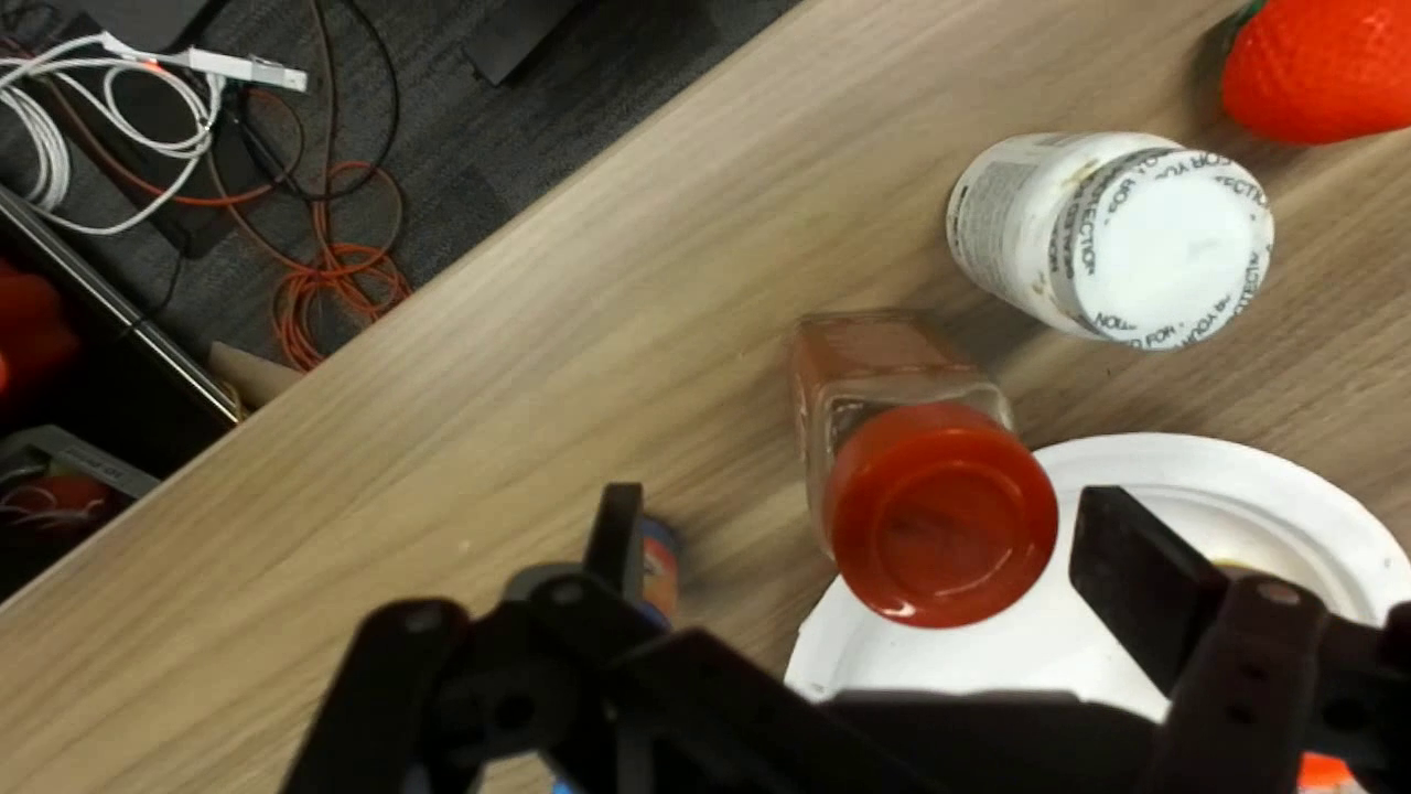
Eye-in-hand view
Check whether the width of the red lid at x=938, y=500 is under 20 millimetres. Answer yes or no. no
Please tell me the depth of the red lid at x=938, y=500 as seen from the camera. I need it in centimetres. 15.2 centimetres
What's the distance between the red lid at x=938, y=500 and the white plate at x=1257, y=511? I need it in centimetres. 16.0 centimetres
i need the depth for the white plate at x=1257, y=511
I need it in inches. 9.8 inches
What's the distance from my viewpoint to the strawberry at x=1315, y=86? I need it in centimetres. 19.3 centimetres
